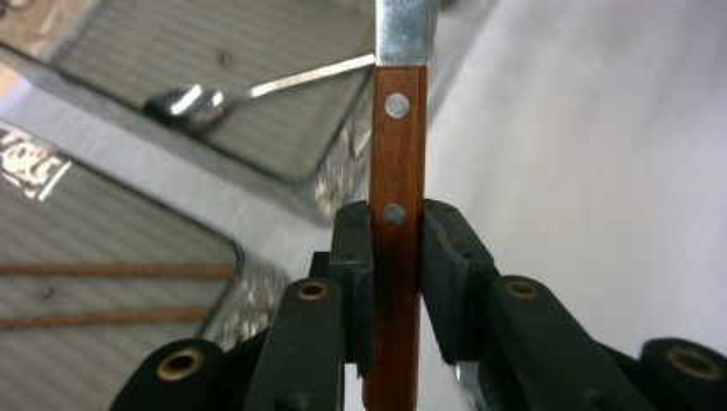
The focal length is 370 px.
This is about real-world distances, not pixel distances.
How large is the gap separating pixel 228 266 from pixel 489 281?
0.178 metres

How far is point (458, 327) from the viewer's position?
0.070m

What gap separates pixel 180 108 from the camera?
0.252m

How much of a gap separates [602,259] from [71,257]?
31.0 cm

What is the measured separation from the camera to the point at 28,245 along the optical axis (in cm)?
23.0

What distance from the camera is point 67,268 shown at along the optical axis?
0.722 feet

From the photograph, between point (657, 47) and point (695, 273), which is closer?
point (695, 273)

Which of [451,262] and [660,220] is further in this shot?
[660,220]

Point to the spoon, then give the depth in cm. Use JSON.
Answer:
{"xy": [192, 101], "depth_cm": 25.3}

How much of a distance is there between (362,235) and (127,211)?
21.0cm

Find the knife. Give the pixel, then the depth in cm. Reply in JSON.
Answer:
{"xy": [396, 172], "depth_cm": 8.2}

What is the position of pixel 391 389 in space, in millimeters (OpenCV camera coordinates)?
(8, 46, 93)

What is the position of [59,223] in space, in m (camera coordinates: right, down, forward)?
(-0.191, 0.012, 0.233)

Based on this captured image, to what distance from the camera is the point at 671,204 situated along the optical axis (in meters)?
0.208

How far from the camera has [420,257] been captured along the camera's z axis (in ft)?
0.298

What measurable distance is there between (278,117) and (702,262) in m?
0.257

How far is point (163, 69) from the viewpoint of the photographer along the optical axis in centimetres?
26.5

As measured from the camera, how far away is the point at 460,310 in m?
0.069

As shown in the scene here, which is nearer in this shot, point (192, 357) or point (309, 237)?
point (192, 357)
